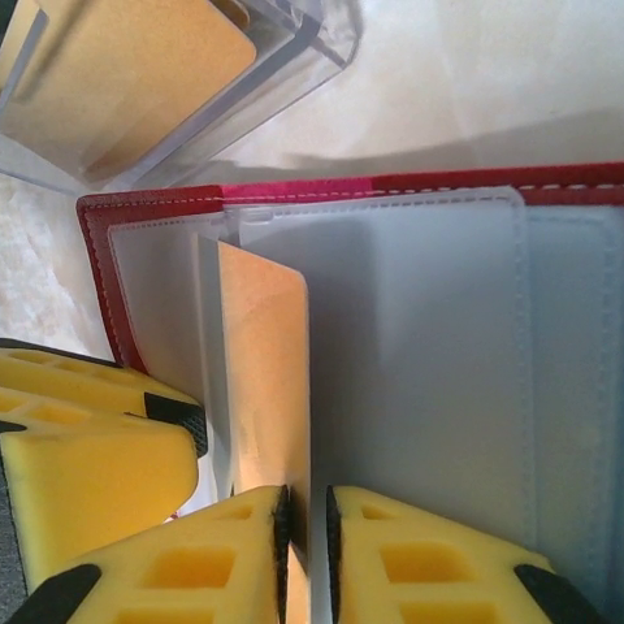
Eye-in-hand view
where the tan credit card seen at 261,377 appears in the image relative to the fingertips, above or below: Above.
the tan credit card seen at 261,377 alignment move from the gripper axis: Left by 0.9 cm / up by 2.0 cm.
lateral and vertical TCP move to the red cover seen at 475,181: Right by 2.3 cm / up by 5.9 cm.
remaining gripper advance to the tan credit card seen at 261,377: 1.3 cm.
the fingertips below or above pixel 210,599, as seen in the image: Above.
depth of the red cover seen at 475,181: 7.1 cm.
